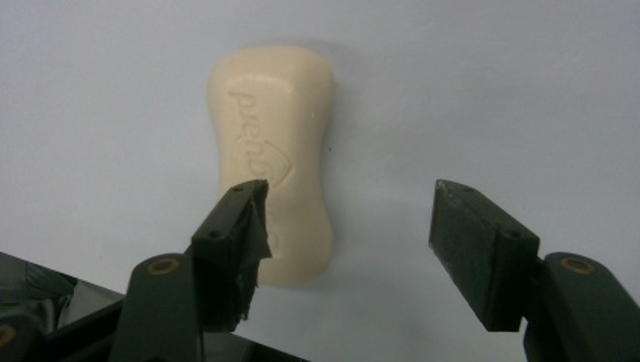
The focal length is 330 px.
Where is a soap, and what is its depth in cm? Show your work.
Location: (269, 97)
Endpoints: (270, 47), (270, 284)
Apparent span = 284 − 47 = 237 px
Real span ≈ 9.3 cm
Distance = focal length × real span ÷ apparent span = 330 × 9.3 ÷ 237 = 12.9 cm
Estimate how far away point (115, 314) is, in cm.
6.4
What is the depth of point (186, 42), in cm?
15.6
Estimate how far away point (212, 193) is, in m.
0.163
